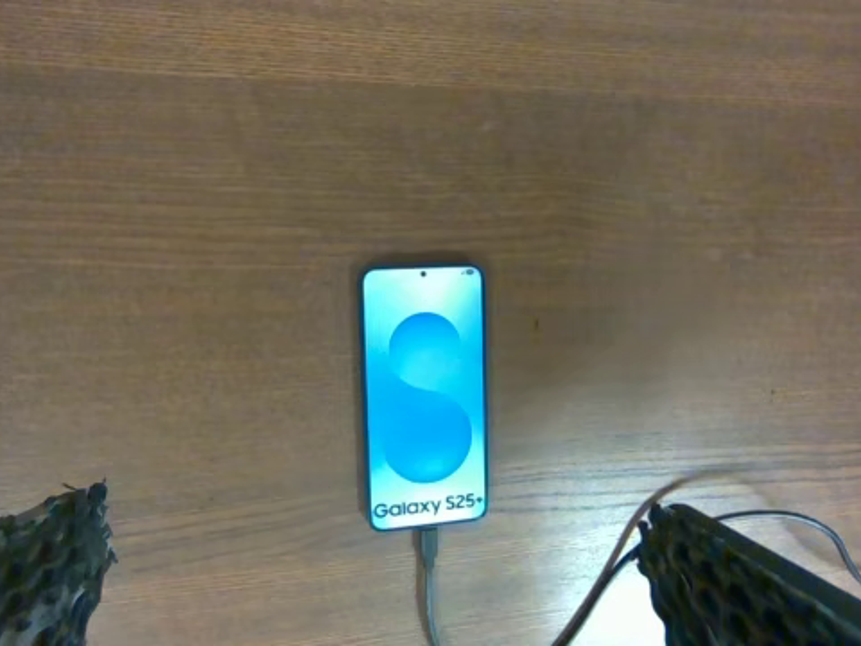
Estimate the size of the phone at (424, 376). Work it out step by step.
Real span ≈ 15.5 cm
Opposite edges: (422, 268), (428, 524)
Span in the image = √((428 - 422)² + (524 - 268)²) = 256 px
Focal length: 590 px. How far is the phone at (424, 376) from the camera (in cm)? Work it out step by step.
Distance from the camera = focal length · real span / span in the image = 590 · 15.5 / 256 = 35.7 cm
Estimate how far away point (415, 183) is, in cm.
34.5
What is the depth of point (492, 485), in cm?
37.1
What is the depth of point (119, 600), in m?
0.33
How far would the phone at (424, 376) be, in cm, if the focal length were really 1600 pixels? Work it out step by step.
Distance from the camera = focal length · real span / span in the image = 1600 · 15.5 / 256 = 96.9 cm
